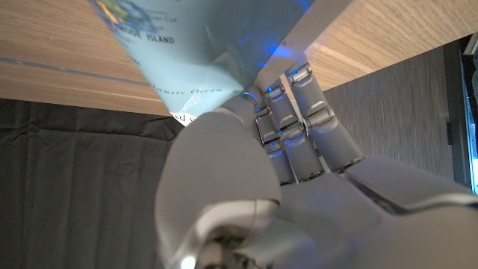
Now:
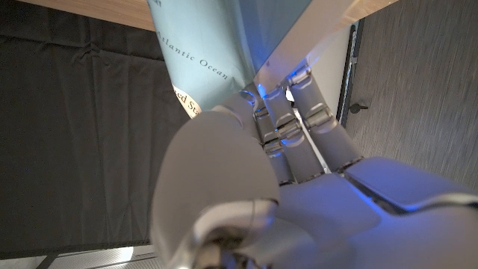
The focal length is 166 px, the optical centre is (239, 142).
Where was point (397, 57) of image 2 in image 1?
[342, 109]
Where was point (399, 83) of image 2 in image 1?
[348, 130]
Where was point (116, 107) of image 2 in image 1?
[55, 190]
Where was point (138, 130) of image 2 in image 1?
[82, 213]
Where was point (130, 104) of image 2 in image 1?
[73, 184]
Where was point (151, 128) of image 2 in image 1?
[99, 208]
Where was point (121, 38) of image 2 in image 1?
[69, 116]
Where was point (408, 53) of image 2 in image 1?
[349, 106]
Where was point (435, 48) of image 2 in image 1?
[367, 103]
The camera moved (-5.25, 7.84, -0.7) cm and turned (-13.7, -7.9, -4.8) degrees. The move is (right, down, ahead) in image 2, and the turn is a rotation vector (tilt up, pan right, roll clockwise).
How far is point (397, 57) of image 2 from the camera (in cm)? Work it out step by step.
Match in image 1: (342, 109)
Lens distortion: small, but non-square pixels can throw off triangulation
Estimated depth ≈ 124.1 cm
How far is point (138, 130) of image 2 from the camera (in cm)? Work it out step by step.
Match in image 1: (82, 213)
Lens distortion: small, but non-square pixels can throw off triangulation
Estimated depth ≈ 68.3 cm
